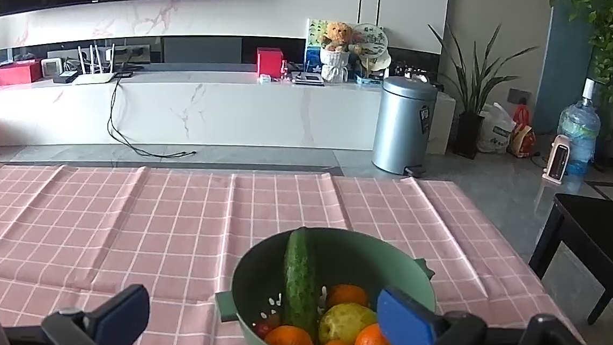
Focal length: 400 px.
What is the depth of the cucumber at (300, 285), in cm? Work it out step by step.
Physical span ~ 3.2 cm
Edge pixels: (284, 285), (317, 285)
Apparent span = 317 - 284 = 33 px
Depth = focal length * physical span / apparent span = 400 * 3.2 / 33 = 38.8 cm
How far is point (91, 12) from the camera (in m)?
1.758
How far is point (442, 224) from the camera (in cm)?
60.3
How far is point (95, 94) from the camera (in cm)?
172.0
